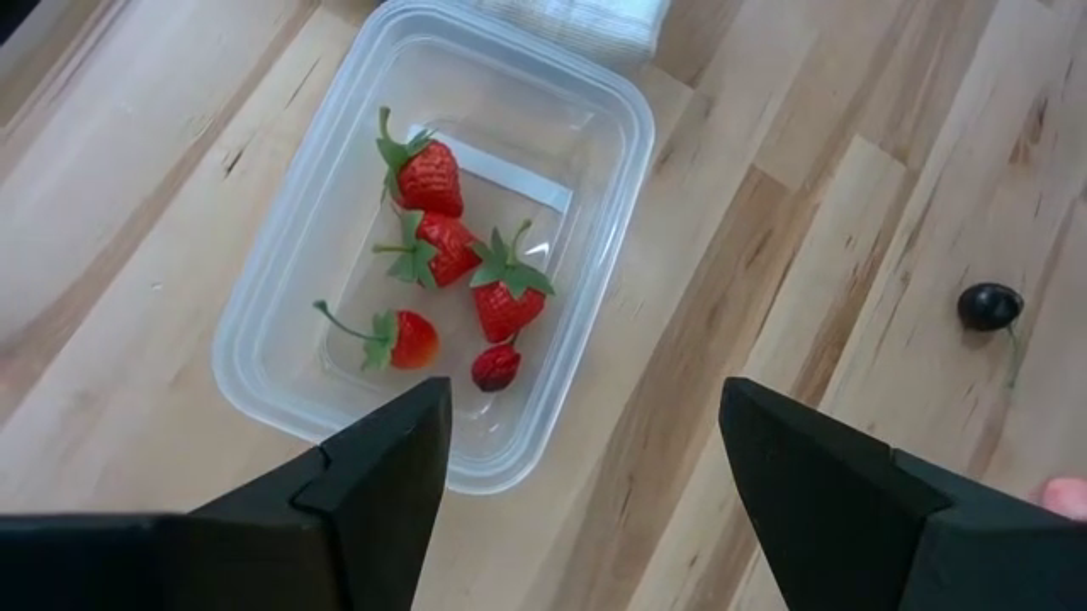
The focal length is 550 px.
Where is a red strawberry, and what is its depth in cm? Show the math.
Position in the image: (425, 172)
Opposite edges: (387, 166), (454, 157)
Size in pixels = √((454 − 387)² + (166 − 157)²) = 68 px
Real size ≈ 2.8 cm
Distance from the camera = focal length × real size ÷ size in pixels = 550 × 2.8 ÷ 68 = 22.6 cm
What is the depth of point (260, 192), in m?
0.248
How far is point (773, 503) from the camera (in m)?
0.087
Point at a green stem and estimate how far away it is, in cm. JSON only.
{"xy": [318, 304], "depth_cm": 24.2}
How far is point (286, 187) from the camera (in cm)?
20.1
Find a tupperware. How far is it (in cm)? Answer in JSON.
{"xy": [540, 119], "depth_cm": 27.3}
